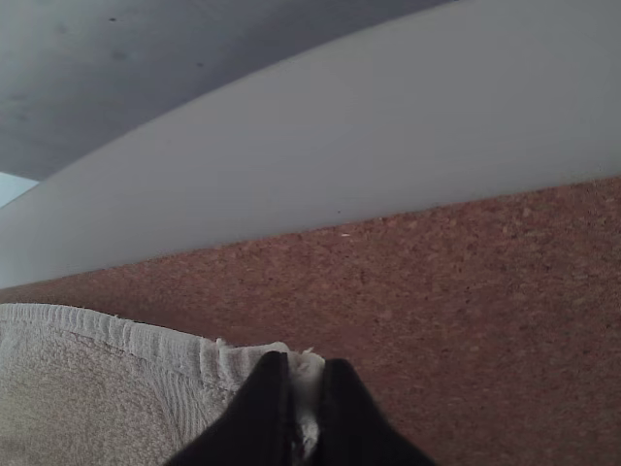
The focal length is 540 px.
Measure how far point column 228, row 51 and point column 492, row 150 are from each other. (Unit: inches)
That's roughly 20.7 in.

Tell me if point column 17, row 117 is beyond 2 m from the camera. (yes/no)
No.

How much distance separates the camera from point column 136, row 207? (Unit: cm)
The camera is 22.1 cm from point column 136, row 207.

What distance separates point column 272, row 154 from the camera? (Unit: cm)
Somewhere near 18.4 cm.

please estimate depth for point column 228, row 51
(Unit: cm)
About 59.8 cm from the camera.

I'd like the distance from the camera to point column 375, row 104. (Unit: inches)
About 6.5 in from the camera.

